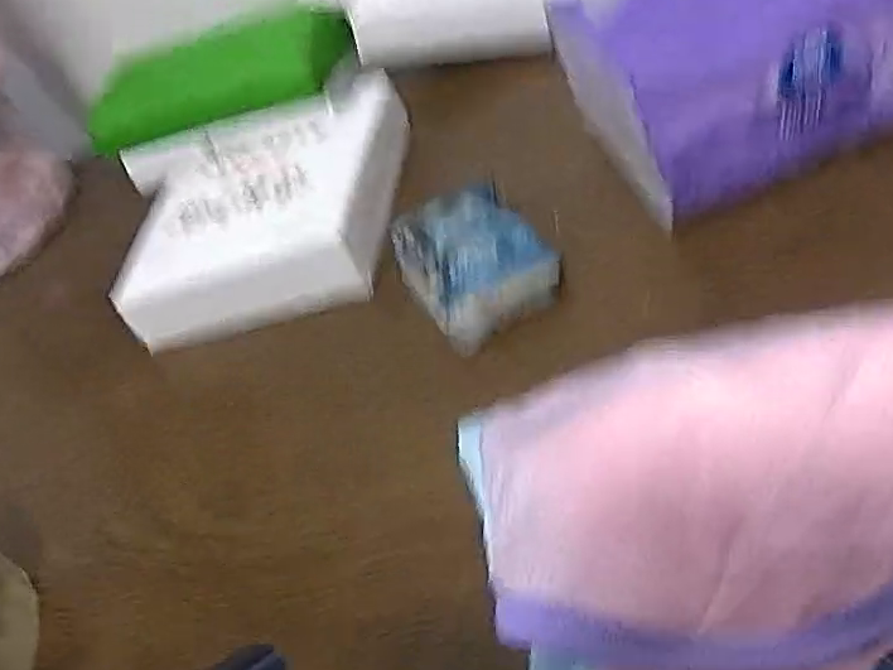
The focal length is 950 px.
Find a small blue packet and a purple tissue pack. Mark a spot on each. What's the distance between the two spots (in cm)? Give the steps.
Small blue packet: at (474, 265), depth: about 35.2 cm
Purple tissue pack: at (764, 63), depth: about 31.3 cm
Difference in the image plane: about 12.5 cm
Depth difference = 35.2 - 31.3 = 3.9 cm
Straight-line distance = sqrt(difference in the image plane^2 + depth difference^2) = sqrt(12.5^2 + 3.9^2) = 13.1 cm
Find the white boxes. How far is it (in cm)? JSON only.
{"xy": [260, 221], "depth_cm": 38.9}
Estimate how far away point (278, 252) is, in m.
0.377
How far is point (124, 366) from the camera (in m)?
0.404
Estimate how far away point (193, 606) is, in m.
0.307
